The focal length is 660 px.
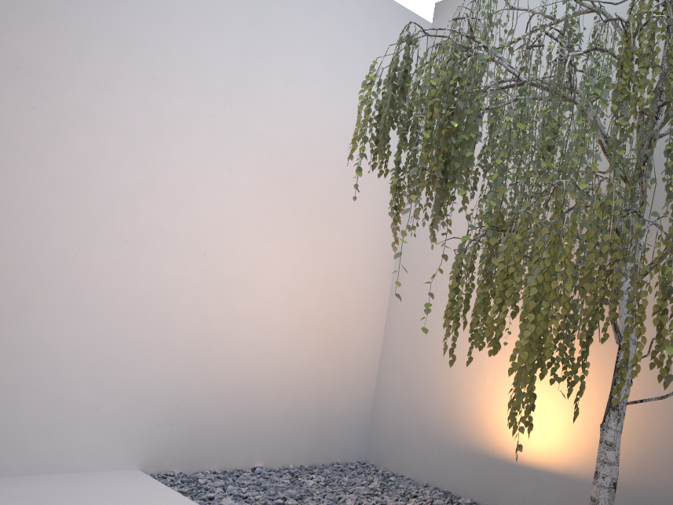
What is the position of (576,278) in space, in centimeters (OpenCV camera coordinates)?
(61, 6, 164)

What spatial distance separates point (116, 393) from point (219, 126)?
1571 millimetres

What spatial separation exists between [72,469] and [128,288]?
0.95 metres

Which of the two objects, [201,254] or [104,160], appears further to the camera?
[201,254]

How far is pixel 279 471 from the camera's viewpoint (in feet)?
14.0

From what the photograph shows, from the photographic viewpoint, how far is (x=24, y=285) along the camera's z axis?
12.1ft

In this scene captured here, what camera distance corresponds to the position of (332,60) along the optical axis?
4613mm

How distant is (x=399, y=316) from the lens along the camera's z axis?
471cm

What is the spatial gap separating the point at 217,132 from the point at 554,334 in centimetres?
303

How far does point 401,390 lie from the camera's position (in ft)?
14.9

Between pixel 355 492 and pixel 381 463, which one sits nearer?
pixel 355 492

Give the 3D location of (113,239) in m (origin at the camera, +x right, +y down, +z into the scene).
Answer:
(-1.10, -0.05, 3.91)

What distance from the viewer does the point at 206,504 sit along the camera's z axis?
134 inches

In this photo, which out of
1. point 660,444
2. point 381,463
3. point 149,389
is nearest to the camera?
point 660,444

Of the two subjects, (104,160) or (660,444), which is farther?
(104,160)

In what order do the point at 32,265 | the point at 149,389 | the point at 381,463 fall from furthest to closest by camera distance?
the point at 381,463, the point at 149,389, the point at 32,265

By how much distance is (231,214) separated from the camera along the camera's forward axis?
13.9 ft

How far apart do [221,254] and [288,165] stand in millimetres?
699

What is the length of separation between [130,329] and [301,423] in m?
1.20

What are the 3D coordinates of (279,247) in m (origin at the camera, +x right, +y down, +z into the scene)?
(-0.34, -0.03, 4.40)

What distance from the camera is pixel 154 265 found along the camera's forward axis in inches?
158

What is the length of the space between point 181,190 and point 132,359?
949 mm

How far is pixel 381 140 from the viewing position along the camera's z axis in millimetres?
2417
